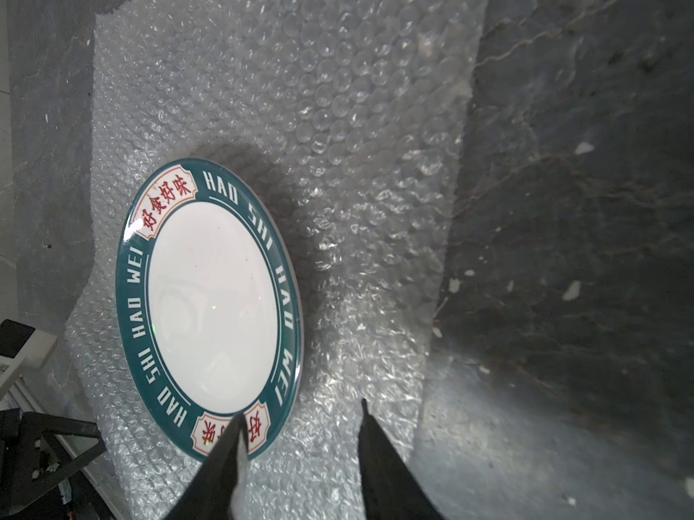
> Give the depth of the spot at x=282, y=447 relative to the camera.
17.2 centimeters, roughly.
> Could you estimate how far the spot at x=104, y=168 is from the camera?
It's roughly 24.7 centimeters from the lens.
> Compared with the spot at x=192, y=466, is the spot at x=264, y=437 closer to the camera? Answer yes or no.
Yes.
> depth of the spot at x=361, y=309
Looks like 14.5 centimeters.
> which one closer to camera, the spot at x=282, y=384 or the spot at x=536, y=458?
Going with the spot at x=536, y=458.
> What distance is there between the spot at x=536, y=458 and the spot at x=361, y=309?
About 8.3 centimeters.
